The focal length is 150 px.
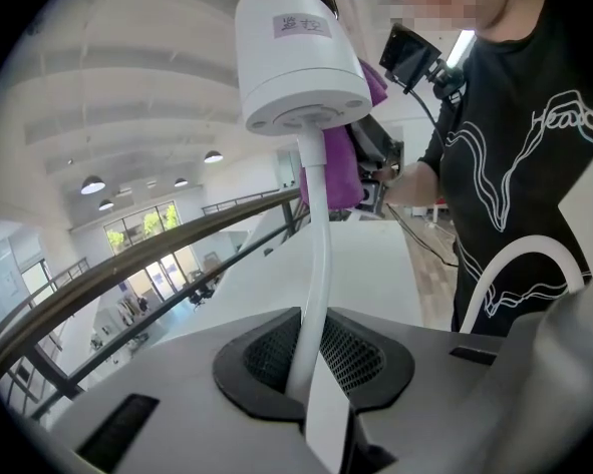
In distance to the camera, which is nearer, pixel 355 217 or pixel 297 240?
pixel 297 240

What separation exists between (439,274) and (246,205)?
1965mm

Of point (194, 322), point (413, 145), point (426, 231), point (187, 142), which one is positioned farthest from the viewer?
point (187, 142)

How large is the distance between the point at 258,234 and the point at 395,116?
398.0cm

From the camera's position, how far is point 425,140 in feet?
7.566

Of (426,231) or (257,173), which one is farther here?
(257,173)

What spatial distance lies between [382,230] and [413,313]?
1.758 feet

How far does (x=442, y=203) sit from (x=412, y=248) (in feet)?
4.442

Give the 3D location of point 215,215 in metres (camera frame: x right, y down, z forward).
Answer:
(-0.373, -0.095, 0.653)

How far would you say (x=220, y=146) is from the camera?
5283 millimetres

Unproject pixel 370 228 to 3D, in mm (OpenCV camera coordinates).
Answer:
(415, -44, 789)

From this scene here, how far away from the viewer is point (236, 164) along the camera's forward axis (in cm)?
534.9

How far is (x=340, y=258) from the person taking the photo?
595 millimetres

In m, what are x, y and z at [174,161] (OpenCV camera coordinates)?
(-4.734, -2.827, 4.632)

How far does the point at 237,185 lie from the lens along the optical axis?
18.902 ft

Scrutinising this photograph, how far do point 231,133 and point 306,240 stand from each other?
6043 millimetres

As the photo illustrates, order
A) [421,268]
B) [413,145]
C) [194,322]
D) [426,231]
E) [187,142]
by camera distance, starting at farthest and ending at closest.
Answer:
[187,142], [413,145], [426,231], [421,268], [194,322]

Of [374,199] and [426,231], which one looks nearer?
[374,199]

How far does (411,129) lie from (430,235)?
248.2 centimetres

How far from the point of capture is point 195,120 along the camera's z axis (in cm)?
330.3

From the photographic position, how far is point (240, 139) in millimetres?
4757

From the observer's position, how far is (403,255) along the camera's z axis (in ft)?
1.604

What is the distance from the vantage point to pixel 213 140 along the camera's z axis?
4736mm
